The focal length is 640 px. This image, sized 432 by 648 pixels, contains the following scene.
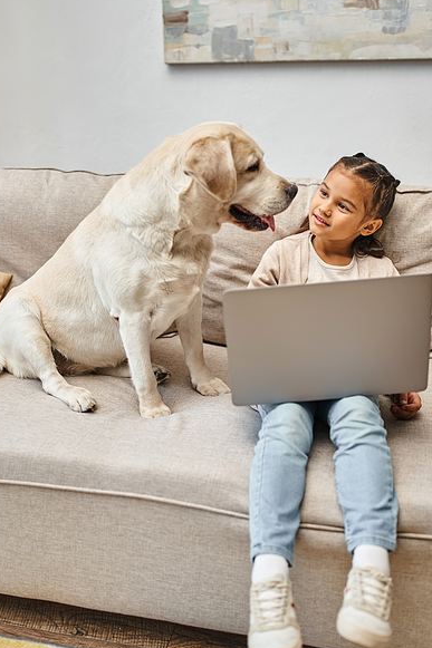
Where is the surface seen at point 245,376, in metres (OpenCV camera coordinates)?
(0.06, 0.11, 1.31)

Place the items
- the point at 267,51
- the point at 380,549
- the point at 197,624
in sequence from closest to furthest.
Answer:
the point at 380,549 < the point at 197,624 < the point at 267,51

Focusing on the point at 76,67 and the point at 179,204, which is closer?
the point at 179,204

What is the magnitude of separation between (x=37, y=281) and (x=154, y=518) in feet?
2.61

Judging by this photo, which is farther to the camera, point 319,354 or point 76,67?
point 76,67

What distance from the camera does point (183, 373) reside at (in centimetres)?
190

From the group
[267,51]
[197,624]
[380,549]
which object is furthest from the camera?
[267,51]

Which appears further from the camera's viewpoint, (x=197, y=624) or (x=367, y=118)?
(x=367, y=118)

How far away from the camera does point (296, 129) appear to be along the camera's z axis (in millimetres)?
2569

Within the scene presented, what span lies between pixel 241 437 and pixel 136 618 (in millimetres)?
522

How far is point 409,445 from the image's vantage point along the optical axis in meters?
1.42

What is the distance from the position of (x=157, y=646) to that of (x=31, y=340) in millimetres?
820

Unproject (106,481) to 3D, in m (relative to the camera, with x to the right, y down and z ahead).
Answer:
(-0.24, 0.34, 1.38)

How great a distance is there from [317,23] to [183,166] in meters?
1.32

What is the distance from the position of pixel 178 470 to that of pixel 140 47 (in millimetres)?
1956

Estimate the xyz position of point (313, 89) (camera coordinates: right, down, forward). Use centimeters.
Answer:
(39, -93, 249)

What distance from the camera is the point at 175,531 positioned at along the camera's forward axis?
1.37m

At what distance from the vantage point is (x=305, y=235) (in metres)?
1.76

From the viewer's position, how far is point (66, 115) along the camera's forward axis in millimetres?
2799

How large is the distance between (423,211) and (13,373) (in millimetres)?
1289

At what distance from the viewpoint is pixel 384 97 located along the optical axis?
2.44 metres

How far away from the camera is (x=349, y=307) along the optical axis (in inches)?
48.3

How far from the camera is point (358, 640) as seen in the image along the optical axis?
1101 millimetres
